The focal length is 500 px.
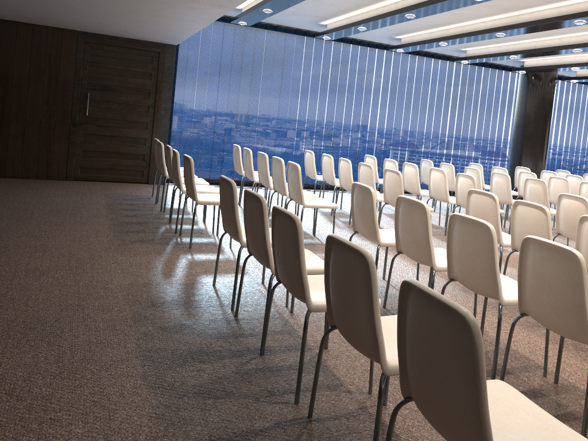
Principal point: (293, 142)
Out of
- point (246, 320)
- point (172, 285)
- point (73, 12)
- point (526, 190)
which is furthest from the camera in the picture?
point (526, 190)

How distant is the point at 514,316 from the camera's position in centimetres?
396

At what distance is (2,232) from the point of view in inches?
191

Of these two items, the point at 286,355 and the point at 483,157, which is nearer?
the point at 286,355

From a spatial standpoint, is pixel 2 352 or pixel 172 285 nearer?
pixel 2 352

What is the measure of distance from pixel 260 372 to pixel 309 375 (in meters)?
0.27

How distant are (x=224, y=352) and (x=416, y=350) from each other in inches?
64.6

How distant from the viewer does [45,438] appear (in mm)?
1996

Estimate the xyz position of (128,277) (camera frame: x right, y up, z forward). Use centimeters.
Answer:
(-129, -106, 395)

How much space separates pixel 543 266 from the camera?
245 centimetres

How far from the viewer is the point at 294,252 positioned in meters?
2.48

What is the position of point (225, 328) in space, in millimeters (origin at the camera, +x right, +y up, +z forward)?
(-435, -1176, 3193)

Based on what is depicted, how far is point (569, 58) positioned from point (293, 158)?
580 centimetres

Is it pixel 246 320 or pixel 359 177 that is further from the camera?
pixel 359 177

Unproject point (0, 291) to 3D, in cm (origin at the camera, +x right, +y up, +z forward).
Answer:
(-198, -101, 341)

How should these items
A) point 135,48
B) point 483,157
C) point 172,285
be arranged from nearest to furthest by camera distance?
point 172,285
point 135,48
point 483,157

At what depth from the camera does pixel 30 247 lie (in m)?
4.47

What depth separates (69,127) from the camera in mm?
8239

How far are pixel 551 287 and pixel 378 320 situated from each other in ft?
3.52

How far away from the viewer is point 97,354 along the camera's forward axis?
8.85 ft

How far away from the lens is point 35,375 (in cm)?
243

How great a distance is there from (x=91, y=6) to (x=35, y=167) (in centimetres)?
339

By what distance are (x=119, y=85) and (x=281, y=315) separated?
20.2 feet
